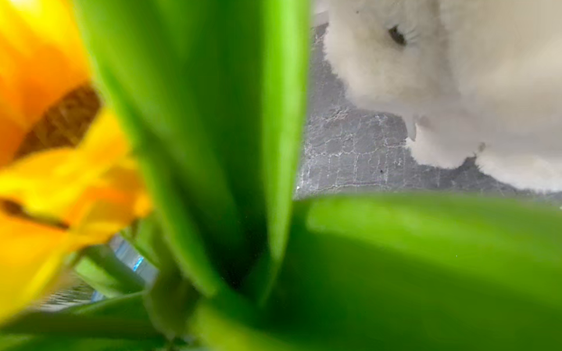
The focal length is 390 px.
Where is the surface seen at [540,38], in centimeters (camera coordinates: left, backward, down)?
(-8.4, -11.4, -4.2)

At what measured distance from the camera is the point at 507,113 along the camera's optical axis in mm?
132

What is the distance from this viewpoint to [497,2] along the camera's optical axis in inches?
4.61

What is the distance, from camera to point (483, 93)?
0.436ft

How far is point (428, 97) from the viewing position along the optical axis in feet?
0.53

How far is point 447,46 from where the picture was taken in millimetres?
135

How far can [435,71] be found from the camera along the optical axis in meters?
0.15

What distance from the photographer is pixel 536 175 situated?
23.5cm

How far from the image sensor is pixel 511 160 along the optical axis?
239mm

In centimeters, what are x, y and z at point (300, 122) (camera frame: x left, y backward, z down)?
(-0.3, -5.7, -0.7)

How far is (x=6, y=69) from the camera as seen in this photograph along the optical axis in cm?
7.4

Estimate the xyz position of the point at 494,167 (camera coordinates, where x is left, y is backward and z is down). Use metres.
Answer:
(-0.151, -0.259, -0.005)
